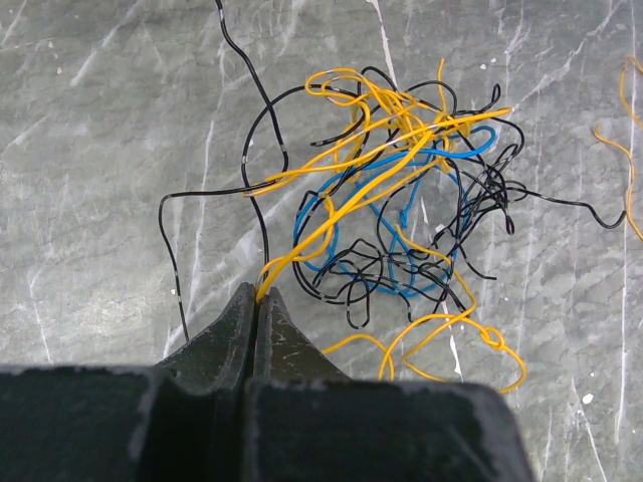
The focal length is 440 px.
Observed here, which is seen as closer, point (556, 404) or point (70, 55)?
point (70, 55)

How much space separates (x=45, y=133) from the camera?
21.7cm

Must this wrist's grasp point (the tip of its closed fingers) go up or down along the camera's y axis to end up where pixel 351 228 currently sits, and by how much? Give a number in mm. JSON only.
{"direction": "up", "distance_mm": 26}

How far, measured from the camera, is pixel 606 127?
0.331 m

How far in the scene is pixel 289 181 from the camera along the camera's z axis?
9.85 inches

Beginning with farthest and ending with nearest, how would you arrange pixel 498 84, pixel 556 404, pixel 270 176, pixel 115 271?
1. pixel 498 84
2. pixel 556 404
3. pixel 270 176
4. pixel 115 271

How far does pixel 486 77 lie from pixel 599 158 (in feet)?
0.328

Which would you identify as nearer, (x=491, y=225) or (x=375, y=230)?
(x=375, y=230)

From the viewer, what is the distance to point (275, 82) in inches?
10.27

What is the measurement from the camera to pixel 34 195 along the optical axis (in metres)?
0.211

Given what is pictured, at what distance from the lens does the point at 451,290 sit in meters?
0.272

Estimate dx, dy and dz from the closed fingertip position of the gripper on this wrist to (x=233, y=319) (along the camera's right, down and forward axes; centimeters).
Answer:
(-0.1, 0.1, -4.2)

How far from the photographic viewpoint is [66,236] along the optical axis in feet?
0.696

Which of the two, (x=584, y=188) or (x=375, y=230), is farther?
(x=584, y=188)

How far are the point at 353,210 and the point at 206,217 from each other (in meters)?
0.085

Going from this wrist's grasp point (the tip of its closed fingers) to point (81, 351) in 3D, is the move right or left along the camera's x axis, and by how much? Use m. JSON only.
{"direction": "left", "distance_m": 0.100}

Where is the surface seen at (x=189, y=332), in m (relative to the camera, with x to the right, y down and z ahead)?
(-0.070, 0.049, 0.223)

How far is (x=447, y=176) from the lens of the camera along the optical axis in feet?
0.935

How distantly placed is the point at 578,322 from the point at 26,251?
331mm

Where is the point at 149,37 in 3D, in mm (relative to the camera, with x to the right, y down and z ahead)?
(-100, -118, 242)

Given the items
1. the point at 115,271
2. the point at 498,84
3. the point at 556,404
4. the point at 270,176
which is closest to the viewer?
the point at 115,271

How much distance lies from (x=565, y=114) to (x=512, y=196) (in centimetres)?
7.9

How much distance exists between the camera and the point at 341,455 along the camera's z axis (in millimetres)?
30

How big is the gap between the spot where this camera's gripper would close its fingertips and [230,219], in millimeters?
101

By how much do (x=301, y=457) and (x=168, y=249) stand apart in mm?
213

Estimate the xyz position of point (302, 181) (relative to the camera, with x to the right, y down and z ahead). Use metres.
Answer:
(-0.011, -0.035, 0.255)

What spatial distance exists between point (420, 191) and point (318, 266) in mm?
83
